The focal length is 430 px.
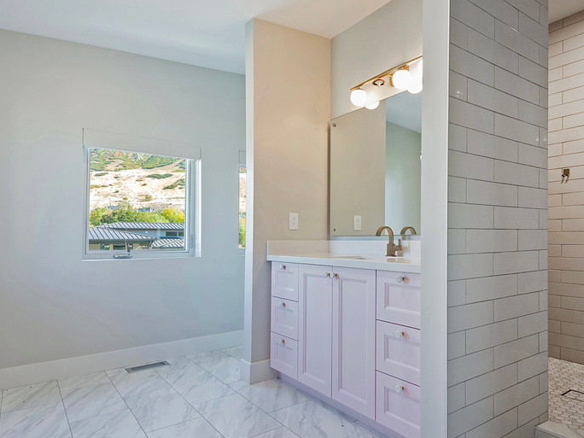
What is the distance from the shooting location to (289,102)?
3143mm

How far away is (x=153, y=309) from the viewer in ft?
12.0

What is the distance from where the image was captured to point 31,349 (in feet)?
10.6

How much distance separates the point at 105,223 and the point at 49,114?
0.86 metres

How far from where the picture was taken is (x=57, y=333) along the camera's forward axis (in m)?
3.31

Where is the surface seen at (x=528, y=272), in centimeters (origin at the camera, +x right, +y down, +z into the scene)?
(109, 25, 182)

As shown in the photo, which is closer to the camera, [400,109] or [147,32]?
[400,109]

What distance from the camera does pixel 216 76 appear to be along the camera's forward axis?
13.0ft

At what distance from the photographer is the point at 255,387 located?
287 centimetres

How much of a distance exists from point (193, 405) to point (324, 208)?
1608 mm

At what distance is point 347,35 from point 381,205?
1325mm

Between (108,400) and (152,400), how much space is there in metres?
0.28

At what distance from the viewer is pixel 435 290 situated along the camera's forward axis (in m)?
1.56

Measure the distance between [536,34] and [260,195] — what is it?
1881mm

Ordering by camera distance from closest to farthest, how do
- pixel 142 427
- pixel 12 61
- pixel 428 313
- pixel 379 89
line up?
pixel 428 313 → pixel 142 427 → pixel 379 89 → pixel 12 61

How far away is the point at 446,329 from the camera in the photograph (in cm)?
150

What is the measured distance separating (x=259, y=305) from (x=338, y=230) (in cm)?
78

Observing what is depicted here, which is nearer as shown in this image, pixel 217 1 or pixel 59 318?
pixel 217 1

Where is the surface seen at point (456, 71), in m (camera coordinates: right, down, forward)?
(0.63, -0.56, 1.58)

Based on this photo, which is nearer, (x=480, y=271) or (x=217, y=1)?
(x=480, y=271)

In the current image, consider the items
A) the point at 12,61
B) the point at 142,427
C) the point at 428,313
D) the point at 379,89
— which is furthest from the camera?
the point at 12,61

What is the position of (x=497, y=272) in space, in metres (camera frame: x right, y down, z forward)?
(0.87, 0.23, 1.68)

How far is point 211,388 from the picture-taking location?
289cm
